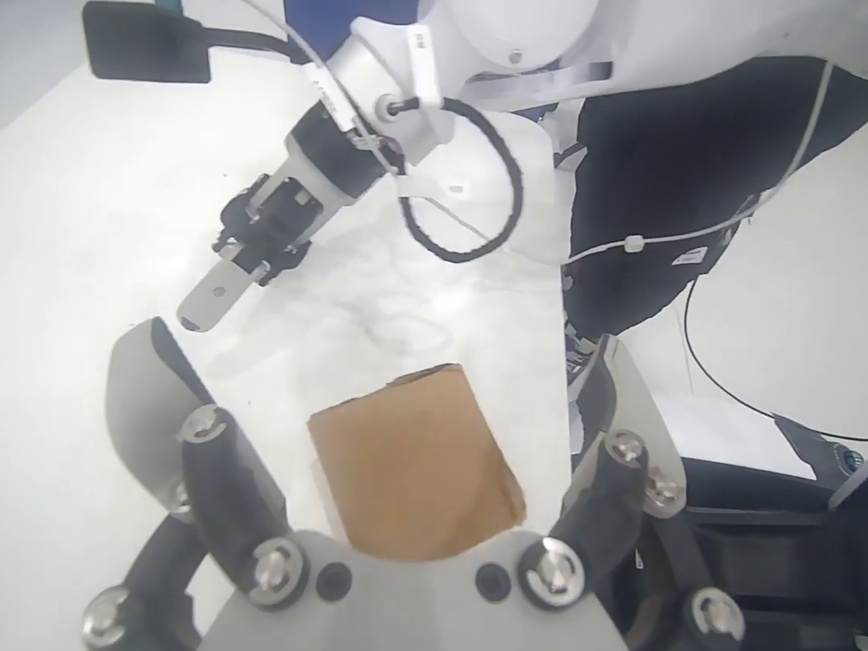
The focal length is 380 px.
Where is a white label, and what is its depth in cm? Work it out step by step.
Position in the image: (334, 100)
Edge pixels: (313, 65), (351, 128)
Apparent size = sqrt((351 - 313)^2 + (128 - 65)^2) = 74 px
Physical size ≈ 3.4 cm
Distance = focal length * physical size / apparent size = 380 * 3.4 / 74 = 17.5 cm
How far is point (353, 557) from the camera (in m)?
0.06
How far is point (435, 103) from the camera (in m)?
0.17
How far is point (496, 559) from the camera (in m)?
0.06
